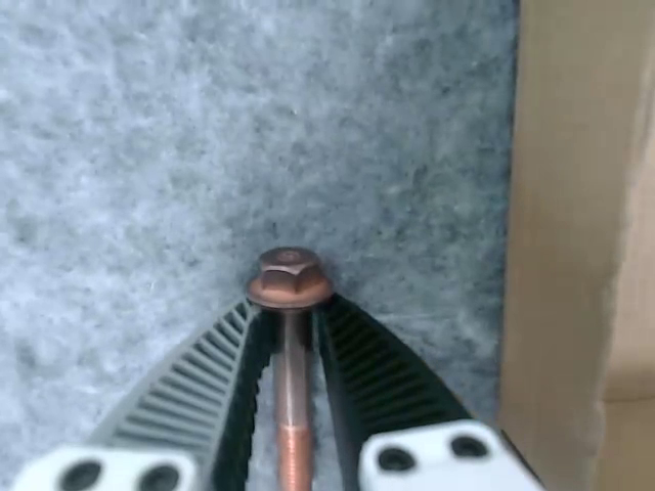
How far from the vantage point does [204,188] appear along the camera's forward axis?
4.50 inches

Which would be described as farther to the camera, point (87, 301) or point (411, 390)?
point (87, 301)

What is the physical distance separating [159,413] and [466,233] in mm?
83

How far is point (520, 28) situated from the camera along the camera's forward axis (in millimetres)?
109

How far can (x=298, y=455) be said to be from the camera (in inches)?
4.80

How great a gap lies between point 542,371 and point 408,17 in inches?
3.40

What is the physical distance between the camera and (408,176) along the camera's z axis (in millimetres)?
116

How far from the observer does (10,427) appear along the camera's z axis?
0.13 m

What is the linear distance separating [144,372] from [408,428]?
77 mm

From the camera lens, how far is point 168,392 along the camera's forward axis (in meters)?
0.09

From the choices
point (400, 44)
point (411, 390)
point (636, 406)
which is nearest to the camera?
point (411, 390)

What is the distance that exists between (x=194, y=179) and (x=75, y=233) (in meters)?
0.03

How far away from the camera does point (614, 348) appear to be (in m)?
0.13

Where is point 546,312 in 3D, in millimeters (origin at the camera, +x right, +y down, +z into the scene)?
(48, 14, 101)

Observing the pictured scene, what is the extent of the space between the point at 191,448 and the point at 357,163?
73mm

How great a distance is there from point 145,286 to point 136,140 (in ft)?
0.12

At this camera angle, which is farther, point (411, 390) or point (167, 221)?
point (167, 221)

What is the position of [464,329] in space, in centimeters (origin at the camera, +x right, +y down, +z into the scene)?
(3.8, 2.3, 12.6)

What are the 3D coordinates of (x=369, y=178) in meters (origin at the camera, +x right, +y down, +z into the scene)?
(0.011, -0.017, 0.116)

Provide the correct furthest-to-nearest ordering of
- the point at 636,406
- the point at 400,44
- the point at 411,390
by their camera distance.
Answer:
the point at 636,406 > the point at 400,44 > the point at 411,390

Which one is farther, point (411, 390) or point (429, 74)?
point (429, 74)

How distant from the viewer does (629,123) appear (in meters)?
0.07

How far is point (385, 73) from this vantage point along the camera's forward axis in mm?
110
